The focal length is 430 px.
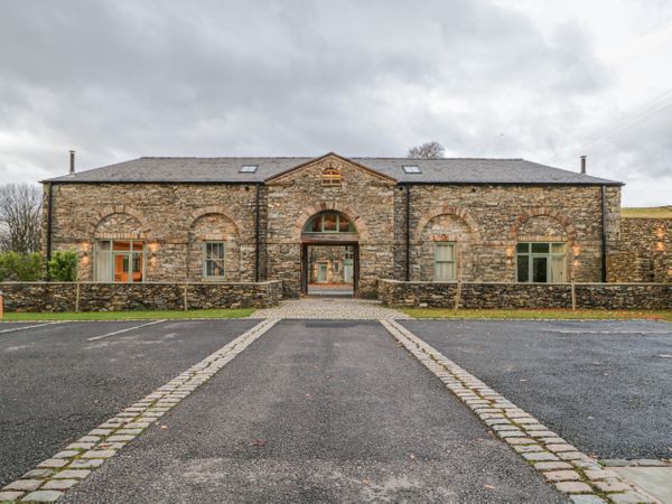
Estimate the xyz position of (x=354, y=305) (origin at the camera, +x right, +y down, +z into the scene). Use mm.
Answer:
(723, 2083, 16656)

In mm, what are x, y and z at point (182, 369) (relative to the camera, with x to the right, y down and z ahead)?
(-2224, 1690, 6145)

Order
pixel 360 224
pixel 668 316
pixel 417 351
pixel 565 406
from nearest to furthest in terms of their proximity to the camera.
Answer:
pixel 565 406 < pixel 417 351 < pixel 668 316 < pixel 360 224

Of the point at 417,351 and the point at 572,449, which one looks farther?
the point at 417,351

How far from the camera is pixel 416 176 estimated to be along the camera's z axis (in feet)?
69.8

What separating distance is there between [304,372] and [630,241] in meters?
22.6

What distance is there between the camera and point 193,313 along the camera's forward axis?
544 inches

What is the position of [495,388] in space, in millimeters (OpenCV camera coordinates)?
(1924, 1640, 5129)

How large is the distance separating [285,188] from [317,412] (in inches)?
652

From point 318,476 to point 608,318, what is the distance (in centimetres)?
1250

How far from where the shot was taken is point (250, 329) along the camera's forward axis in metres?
10.1

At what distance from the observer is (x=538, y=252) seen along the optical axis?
67.2 ft

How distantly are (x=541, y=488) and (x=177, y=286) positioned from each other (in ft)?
46.0

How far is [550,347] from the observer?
25.9 feet

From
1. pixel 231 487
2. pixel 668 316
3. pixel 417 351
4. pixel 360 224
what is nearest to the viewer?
pixel 231 487

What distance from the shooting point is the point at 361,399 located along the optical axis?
4.66 m

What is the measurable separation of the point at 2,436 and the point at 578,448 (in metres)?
4.73

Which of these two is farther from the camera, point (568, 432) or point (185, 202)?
point (185, 202)

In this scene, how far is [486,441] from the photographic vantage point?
11.5 ft

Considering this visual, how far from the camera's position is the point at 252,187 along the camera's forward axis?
2027 cm

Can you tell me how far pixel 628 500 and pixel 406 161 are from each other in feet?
74.7

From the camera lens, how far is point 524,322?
11.8 m

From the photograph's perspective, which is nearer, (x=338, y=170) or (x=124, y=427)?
(x=124, y=427)
